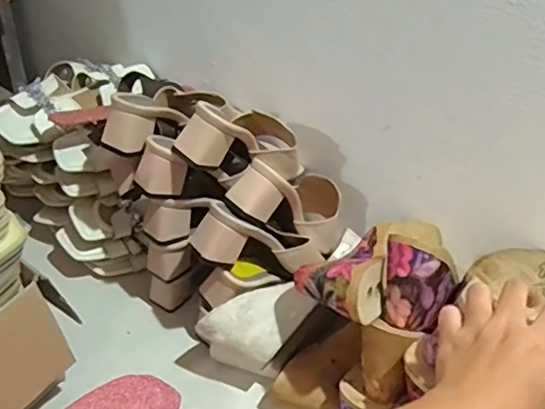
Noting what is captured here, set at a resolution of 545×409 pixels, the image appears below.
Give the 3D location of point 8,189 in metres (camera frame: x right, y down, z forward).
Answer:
(-0.453, -0.026, 0.933)

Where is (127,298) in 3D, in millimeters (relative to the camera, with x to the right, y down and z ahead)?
(-211, 135, 803)

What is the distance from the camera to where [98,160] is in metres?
0.756

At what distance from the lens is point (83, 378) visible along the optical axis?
0.684 meters

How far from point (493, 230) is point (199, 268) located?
0.366 m

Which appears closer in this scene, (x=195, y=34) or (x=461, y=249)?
(x=461, y=249)

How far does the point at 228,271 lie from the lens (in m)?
0.684

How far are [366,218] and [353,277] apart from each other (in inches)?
9.93

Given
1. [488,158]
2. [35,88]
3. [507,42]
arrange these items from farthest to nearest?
[35,88] → [488,158] → [507,42]

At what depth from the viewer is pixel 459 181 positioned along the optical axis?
0.692 m

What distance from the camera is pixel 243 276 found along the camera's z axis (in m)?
0.695

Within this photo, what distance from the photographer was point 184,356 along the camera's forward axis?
73.5 cm

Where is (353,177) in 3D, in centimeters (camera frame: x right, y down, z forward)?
(10.2, -3.5, 79.2)

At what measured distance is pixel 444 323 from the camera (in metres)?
0.449

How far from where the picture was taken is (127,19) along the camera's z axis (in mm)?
902

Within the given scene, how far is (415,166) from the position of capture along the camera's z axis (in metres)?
0.726

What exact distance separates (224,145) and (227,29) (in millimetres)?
262

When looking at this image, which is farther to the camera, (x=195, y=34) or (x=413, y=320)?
(x=195, y=34)

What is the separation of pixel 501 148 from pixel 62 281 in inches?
23.21

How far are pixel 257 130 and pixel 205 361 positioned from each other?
313 mm

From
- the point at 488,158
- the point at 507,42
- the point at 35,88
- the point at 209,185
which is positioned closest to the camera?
the point at 507,42

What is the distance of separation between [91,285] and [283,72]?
408mm

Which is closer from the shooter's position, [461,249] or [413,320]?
[413,320]
